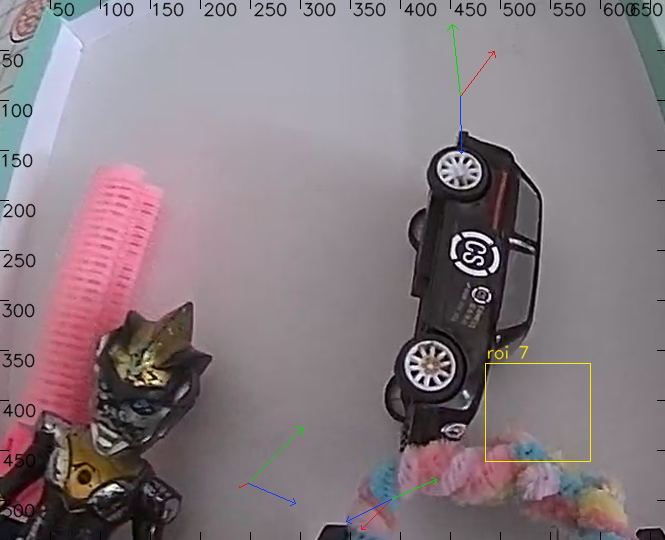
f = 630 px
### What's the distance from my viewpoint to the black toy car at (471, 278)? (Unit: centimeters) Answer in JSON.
{"value_cm": 12.5}

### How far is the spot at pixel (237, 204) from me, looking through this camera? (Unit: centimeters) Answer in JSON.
{"value_cm": 19.5}

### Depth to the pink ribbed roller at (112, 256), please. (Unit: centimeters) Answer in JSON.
{"value_cm": 18.2}

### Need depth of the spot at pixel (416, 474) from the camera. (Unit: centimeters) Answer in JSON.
{"value_cm": 11.5}

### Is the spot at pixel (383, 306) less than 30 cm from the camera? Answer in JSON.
{"value": true}

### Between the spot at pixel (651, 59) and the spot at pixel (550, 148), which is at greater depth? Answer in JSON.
{"value": "spot at pixel (550, 148)"}

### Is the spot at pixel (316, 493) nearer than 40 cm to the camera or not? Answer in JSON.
{"value": true}

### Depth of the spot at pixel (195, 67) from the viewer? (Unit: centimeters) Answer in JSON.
{"value_cm": 23.4}

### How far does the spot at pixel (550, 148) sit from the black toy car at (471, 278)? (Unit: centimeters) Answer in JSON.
{"value_cm": 6.1}

